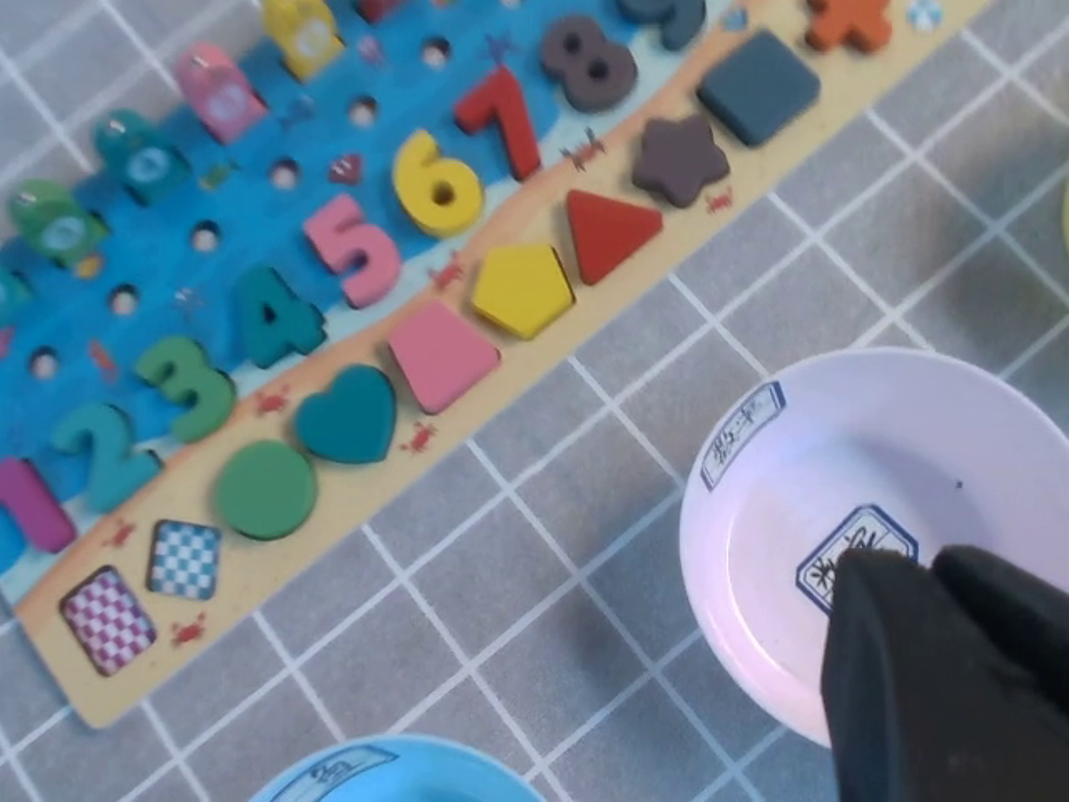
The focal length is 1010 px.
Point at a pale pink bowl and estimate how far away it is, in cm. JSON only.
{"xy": [871, 451], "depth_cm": 33.8}
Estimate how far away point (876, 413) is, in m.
0.328
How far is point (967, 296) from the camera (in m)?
0.357
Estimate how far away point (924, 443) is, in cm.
32.9
